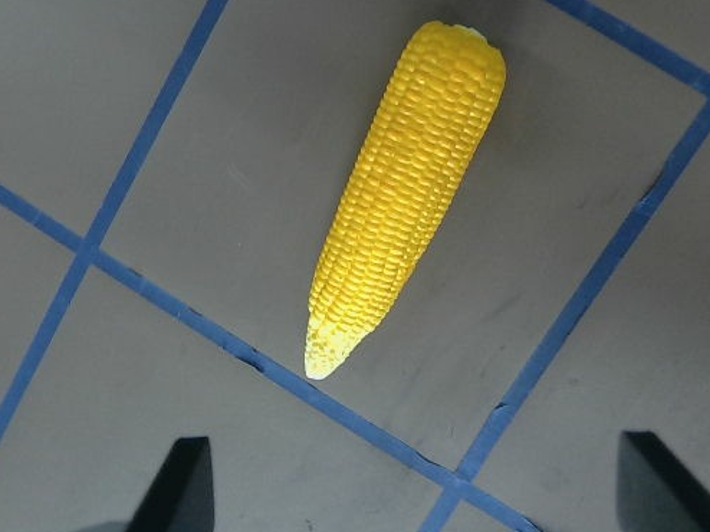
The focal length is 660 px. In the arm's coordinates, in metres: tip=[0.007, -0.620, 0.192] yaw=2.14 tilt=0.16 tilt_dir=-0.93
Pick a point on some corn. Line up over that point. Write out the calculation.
Corn: pixel (403, 193)
Spot straight below the gripper: (441, 278)
Offset right in the picture ≈ -0.015 m
Offset up in the picture ≈ 0.049 m
Picture right, in the arm's axes = (cos(yaw), sin(yaw)) = (cos(2.14), sin(2.14)) = (-0.539, 0.842)
Picture up, in the arm's axes = (-sin(yaw), cos(yaw)) = (-0.842, -0.539)
Move = offset right * picture right + offset up * picture up = -0.015 * (-0.539, 0.842) + 0.049 * (-0.842, -0.539) = (-0.033, -0.039) m
New position = tip + move = (0.007, -0.620) + (-0.033, -0.039) = (-0.026, -0.659) m
Distance to move = sqrt((-0.033)^2 + (-0.039)^2) = 0.051 m
Lined up before moving (within 0.02 m)? 0.051 >= 0.02, so no
